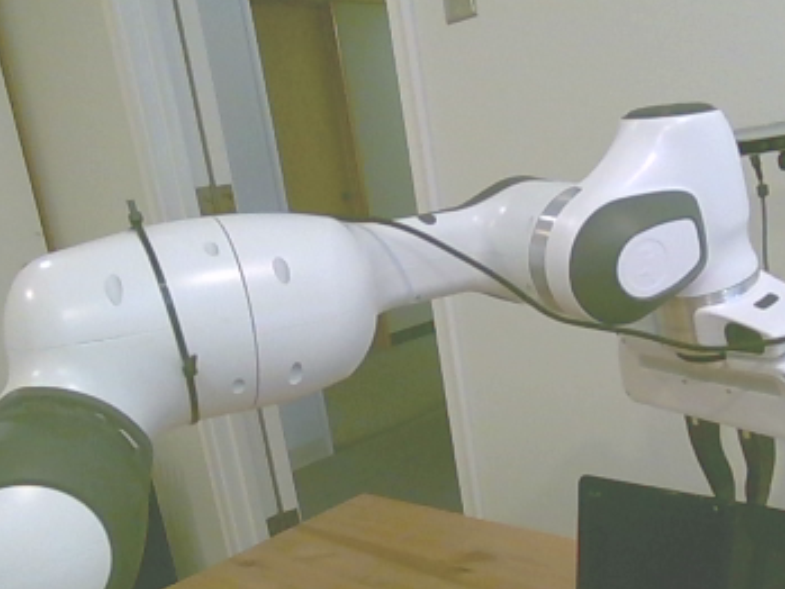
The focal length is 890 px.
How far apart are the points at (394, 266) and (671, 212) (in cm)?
18.9
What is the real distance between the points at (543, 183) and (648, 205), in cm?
10.1
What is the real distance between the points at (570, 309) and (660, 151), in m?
0.120
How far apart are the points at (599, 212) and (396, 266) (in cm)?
14.4
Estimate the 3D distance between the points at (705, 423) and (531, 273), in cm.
22.6
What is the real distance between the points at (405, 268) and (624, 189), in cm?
15.8
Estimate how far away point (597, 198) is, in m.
0.579
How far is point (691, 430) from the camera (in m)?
0.760
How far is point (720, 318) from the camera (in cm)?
63.9
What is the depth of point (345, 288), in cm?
48.0
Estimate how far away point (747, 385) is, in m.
0.675
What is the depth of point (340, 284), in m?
0.477
